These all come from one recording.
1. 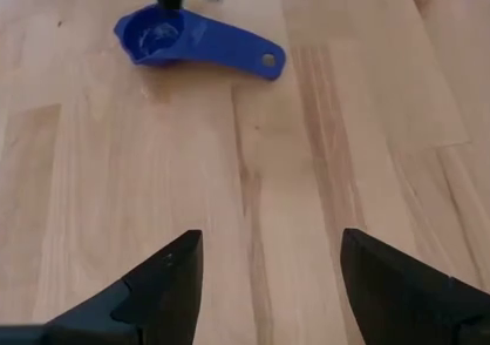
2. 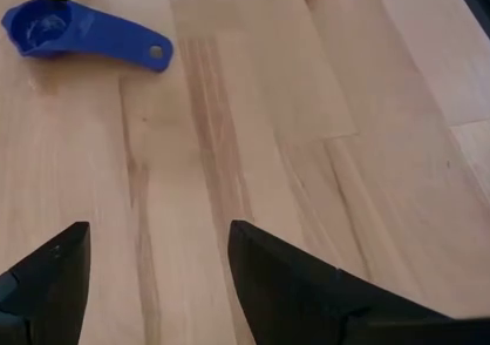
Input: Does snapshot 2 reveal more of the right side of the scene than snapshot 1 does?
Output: yes
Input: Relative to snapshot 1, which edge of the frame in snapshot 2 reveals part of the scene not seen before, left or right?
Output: right
